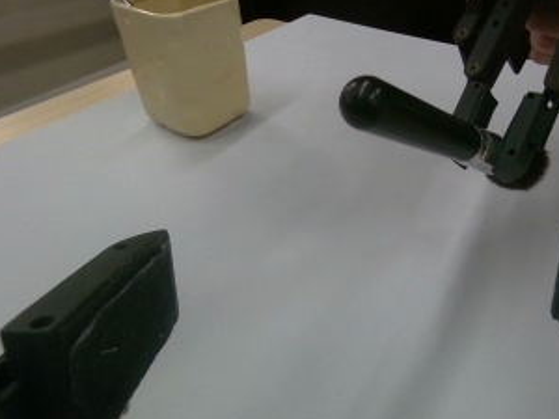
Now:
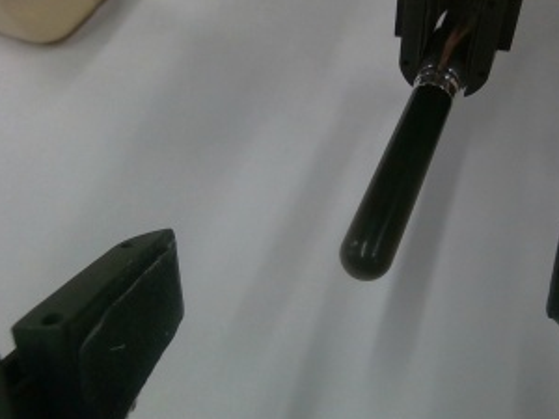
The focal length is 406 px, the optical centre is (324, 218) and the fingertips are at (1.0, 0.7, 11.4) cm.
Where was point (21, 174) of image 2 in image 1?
[146, 217]
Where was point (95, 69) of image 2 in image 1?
[222, 159]
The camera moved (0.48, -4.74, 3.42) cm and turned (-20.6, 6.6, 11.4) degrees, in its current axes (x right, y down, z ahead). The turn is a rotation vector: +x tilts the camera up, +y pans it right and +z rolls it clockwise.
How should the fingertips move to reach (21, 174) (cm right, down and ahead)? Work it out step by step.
In image 1: (146, 217)
Lens distortion: small
Corrected for the turn = (146, 217) rotated by (20.6, -6.6, -11.4) degrees = (64, 106)
Disparity in y = 106 - 174 = -68 px
Pixels from centre = 106 - 218 = -112 px
Depth = (focal length * move down - pixels from centre * move ahead) / disparity = (406 * (-4.74) - (-112) * 3.42) / (-68) = (-1924.44 - (-383.04)) / (-68) = -1541.4 / (-68) = 22.7 cm
Right of the camera ~ -17.2 cm
Down from the camera ~ -2.5 cm
From the fingertips = (right, down, depth) - fingertips = (-17.2, -2.5, 22.7) - (1.0, 0.7, 11.4) = (-18.2, -3.2, 11.3) cm
Between the fingers? no
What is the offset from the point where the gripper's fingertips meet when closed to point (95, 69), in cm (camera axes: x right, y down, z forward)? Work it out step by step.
In image 1: (222, 159)
Lens distortion: small
Corrected for the turn = (222, 159) rotated by (20.6, -6.6, -11.4) degrees = (127, 21)
Disparity in y = 21 - 69 = -48 px
Pixels from centre = 21 - 218 = -197 px
Depth = (focal length * move down - pixels from centre * move ahead) / disparity = (406 * (-4.74) - (-197) * 3.42) / (-48) = (-1924.44 - (-673.74)) / (-48) = -1250.7 / (-48) = 26.1 cm
Right of the camera = (x - centre x) * depth / focal length = (95 - 324) * 26.1 / 406 = -14.7 cm
Down from the camera = (y - centre y) * depth / focal length = (69 - 218) * 26.1 / 406 = -9.6 cm
From the fingertips = (right, down, depth) - fingertips = (-14.7, -9.6, 26.1) - (1.0, 0.7, 11.4) = (-15.7, -10.3, 14.7) cm
Between the fingers? no
